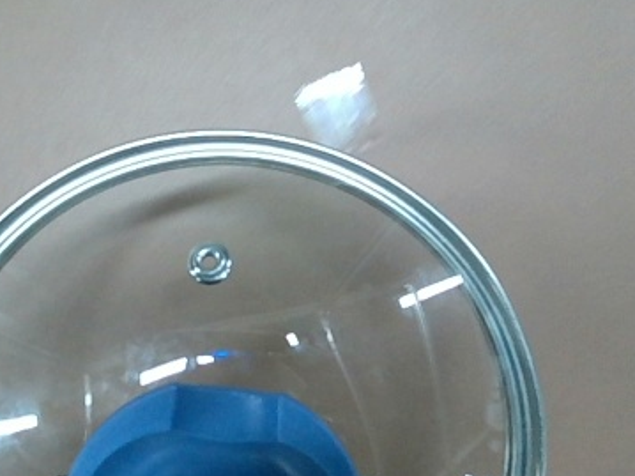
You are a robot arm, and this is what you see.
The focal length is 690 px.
Q: State how much farther from the camera the surface at (499, 262) is than the surface at (71, 181). In cm, please.
A: 10 centimetres behind.
Q: Need depth of the lid at (223, 197) from the camera. In cm, please.
A: Around 25 centimetres.
Q: Please report the distance between the lens and the surface at (393, 117). In cm, please.
A: 27 centimetres from the camera.
Q: How far is the lid at (223, 197) to the surface at (618, 25)? In cm, please.
A: Just about 17 centimetres.
Q: From the surface at (393, 117), how far is the surface at (87, 319)? In cm, please.
A: roughly 14 centimetres
Q: Tell me the distance from the viewpoint to the surface at (87, 319). In cm, please.
A: Depth: 25 centimetres.
